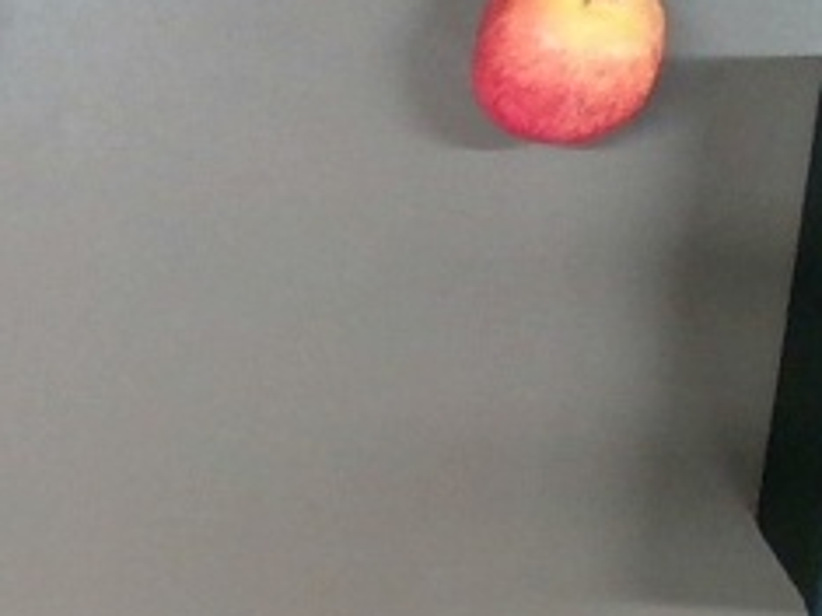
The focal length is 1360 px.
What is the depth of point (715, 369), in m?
0.62
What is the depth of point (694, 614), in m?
0.65
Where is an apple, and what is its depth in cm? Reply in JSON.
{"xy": [568, 64], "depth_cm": 52.6}
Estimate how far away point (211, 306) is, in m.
0.63
